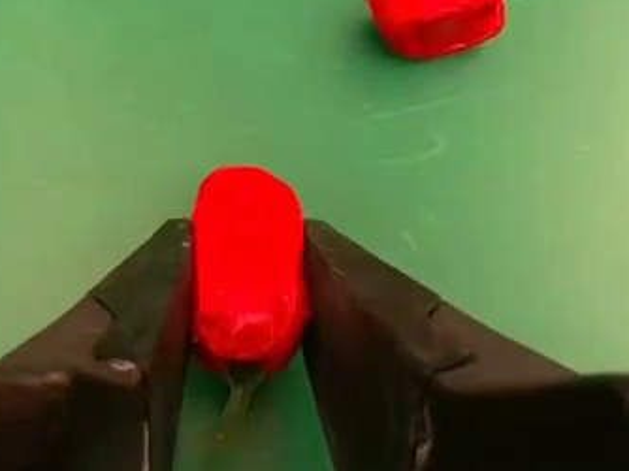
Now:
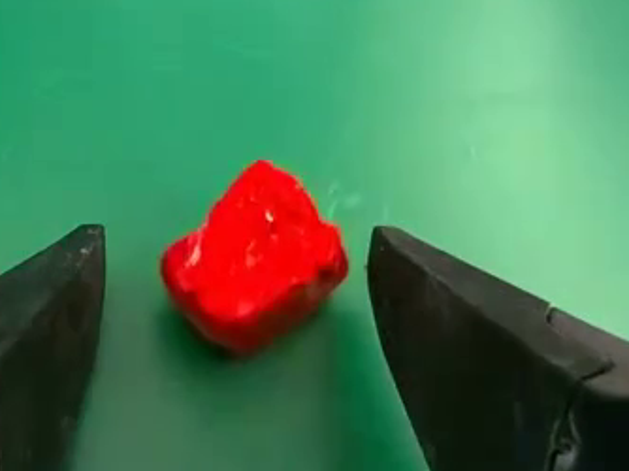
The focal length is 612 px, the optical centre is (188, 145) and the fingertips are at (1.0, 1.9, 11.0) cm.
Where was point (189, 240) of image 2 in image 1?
out of view
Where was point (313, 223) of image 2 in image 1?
out of view
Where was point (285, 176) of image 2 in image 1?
out of view
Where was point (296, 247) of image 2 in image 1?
out of view
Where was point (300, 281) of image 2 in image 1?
[468, 3]
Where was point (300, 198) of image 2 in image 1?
out of view
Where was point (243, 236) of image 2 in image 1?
out of view
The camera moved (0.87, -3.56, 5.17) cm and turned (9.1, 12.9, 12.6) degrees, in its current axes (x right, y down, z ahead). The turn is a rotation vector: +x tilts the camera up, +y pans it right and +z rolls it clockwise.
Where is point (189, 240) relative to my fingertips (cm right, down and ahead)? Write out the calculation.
In image 1: out of view, so can't triangulate
Depth ≈ 10.4 cm
Right of the camera = (x - centre x) × depth / focal length = (189 - 188) × 10.4 / 612 = 0.0 cm
Down from the camera = (y - centre y) × depth / focal length = (240 - 145) × 10.4 / 612 = 1.6 cm
From the fingertips = (right, down, depth) - fingertips = (0.0, 1.6, 10.4) - (1.0, 1.9, 11.0) = (-1.0, -0.3, -0.6) cm
Is that point where the fingertips would close? yes
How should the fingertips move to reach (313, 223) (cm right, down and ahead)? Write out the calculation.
In image 1: out of view, so can't triangulate
Depth ≈ 10.6 cm
Right of the camera = (x - centre x) × depth / focal length = (313 - 188) × 10.6 / 612 = 2.2 cm
Down from the camera = (y - centre y) × depth / focal length = (223 - 145) × 10.6 / 612 = 1.4 cm
From the fingertips = (right, down, depth) - fingertips = (2.2, 1.4, 10.6) - (1.0, 1.9, 11.0) = (1.2, -0.5, -0.4) cm
Is that point where the fingertips would close? yes
